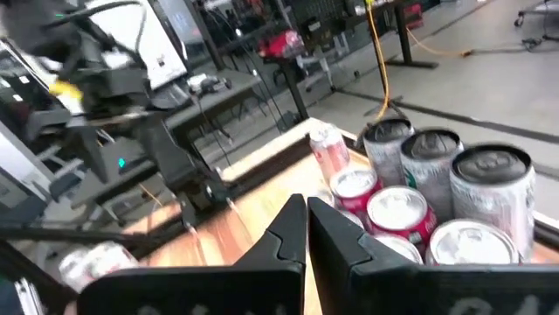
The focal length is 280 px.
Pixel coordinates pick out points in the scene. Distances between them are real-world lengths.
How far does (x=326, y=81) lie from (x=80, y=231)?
3464mm

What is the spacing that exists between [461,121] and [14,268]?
2.38 meters

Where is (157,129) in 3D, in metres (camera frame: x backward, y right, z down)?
(-0.476, -0.215, -0.048)

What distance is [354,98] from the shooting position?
304.8 centimetres

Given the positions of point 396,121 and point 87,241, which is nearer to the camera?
point 396,121

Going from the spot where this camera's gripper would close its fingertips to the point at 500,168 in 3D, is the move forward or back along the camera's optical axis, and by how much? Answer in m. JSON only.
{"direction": "forward", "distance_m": 0.110}

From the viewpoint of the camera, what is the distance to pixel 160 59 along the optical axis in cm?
285.6

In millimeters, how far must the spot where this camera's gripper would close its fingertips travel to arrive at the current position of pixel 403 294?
71

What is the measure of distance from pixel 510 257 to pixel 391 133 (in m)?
0.16

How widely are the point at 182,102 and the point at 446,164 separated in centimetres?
97.3

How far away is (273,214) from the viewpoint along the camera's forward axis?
602 mm

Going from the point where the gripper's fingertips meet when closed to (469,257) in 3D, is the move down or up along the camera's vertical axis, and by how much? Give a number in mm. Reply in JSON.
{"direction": "down", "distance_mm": 55}

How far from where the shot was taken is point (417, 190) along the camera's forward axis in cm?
28.4

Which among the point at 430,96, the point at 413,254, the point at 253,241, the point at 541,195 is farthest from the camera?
the point at 430,96

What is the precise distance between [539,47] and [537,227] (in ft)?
9.86

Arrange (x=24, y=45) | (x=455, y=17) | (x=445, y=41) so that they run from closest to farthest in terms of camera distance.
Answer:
(x=24, y=45), (x=445, y=41), (x=455, y=17)

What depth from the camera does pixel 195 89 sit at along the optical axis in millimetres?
1174

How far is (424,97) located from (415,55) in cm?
115.8

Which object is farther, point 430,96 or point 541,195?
point 430,96

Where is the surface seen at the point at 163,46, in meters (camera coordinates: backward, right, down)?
(-2.843, -1.223, -1.119)

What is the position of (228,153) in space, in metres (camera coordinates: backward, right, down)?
(-3.023, -0.599, -0.043)

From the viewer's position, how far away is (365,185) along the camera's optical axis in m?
0.31

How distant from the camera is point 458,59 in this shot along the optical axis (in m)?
2.87

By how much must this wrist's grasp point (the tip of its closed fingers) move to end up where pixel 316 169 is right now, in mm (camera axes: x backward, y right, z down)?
(-574, 67, 10)

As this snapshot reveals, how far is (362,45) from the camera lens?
13.136ft

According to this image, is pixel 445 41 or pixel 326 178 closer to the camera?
pixel 326 178

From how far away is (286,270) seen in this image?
0.118 feet
